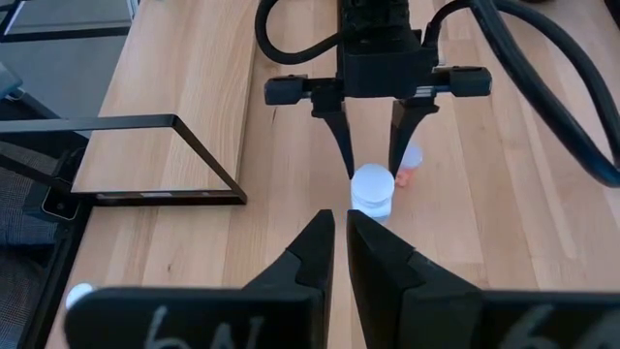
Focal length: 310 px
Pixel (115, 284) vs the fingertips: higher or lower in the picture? In the picture, pixel (115, 284) appears lower than the fingertips.
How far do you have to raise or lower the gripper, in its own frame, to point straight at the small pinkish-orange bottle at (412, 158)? Move the gripper 4.3 cm down.
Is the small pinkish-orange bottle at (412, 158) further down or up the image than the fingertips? In the image, the small pinkish-orange bottle at (412, 158) appears further up.
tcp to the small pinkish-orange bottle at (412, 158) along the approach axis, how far 20.7 cm forward.
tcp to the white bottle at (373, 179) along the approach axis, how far 17.2 cm forward.
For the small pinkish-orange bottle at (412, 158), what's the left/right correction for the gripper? Should be 9.3 cm to the right.
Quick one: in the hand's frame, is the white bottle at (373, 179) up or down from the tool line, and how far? It's 5.2 cm down in the gripper's frame.
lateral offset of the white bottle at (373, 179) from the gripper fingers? 4.7 cm to the right or so.
